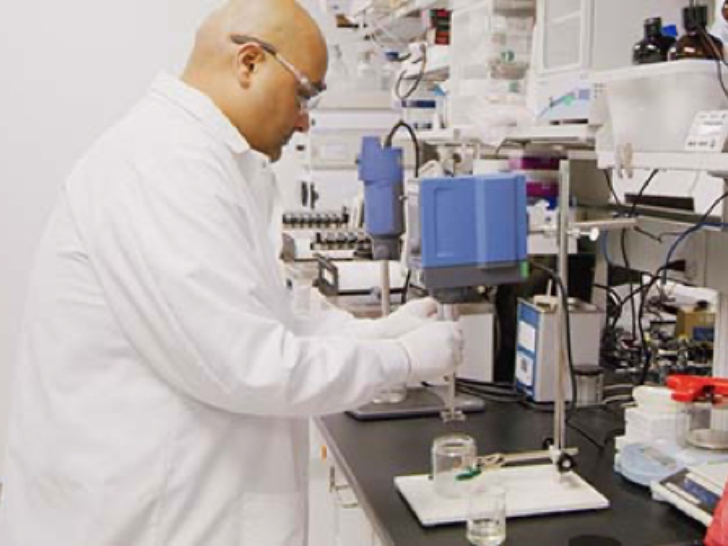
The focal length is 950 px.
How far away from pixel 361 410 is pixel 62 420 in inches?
27.7

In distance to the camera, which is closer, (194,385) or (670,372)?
(194,385)

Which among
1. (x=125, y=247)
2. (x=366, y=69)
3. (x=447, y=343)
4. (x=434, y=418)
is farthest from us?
(x=366, y=69)

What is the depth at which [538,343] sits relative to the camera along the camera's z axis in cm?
208

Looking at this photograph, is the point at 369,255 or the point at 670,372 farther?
the point at 369,255

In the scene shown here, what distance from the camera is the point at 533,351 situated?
210 centimetres

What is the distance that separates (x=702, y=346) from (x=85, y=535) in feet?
4.77

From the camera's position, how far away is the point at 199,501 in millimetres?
1530

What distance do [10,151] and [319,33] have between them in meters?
2.68

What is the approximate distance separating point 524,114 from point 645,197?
50cm

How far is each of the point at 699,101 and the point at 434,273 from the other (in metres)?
0.52

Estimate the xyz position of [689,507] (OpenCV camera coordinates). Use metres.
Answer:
(0.49, 0.35, 1.40)

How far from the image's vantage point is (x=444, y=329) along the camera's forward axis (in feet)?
5.44

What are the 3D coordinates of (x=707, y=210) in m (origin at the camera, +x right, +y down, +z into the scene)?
(0.74, -0.14, 2.01)

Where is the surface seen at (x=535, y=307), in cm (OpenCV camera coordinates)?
(38, 8, 210)

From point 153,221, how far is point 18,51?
9.30 feet

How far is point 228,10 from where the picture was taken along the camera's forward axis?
5.14 ft

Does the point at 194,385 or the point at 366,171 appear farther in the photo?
the point at 366,171

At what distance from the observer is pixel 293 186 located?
4.43 m

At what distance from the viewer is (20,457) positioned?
1.63 m

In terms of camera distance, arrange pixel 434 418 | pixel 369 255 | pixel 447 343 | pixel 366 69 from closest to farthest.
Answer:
pixel 447 343
pixel 434 418
pixel 369 255
pixel 366 69

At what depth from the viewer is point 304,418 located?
1.67 meters

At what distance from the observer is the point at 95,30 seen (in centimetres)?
395
